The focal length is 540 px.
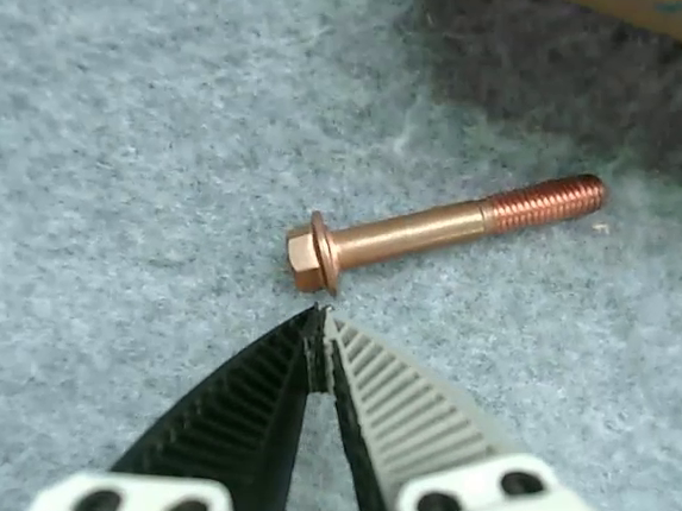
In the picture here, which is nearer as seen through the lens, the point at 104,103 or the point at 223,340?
the point at 104,103

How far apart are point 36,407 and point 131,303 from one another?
4.4 cm

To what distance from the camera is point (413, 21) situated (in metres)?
0.116

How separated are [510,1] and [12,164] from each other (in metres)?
0.120

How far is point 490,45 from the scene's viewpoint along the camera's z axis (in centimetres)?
11.8

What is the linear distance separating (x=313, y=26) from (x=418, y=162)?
0.126ft

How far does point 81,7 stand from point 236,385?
8.8 cm

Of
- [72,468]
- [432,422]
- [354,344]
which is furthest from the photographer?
[72,468]

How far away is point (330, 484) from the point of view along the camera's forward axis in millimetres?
159

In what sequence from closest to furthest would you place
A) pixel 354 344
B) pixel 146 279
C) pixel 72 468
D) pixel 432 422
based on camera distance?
1. pixel 432 422
2. pixel 354 344
3. pixel 146 279
4. pixel 72 468

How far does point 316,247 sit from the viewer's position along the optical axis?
0.122 meters

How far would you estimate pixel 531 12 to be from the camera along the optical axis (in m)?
0.115

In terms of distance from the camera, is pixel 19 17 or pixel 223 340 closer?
pixel 19 17

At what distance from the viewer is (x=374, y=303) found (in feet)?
0.457

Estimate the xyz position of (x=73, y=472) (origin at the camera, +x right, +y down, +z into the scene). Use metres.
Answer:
(-0.078, 0.063, 0.160)

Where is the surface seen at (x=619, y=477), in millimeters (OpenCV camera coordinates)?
(82, 65, 158)

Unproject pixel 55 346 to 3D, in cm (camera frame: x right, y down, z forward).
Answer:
(-7.6, 2.4, 14.5)

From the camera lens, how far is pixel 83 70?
121 millimetres

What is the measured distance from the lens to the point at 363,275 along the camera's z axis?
13.7cm

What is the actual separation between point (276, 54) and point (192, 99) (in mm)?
22

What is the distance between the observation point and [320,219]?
0.125m

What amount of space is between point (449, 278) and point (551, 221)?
2.8 cm

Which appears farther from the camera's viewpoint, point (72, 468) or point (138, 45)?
point (72, 468)
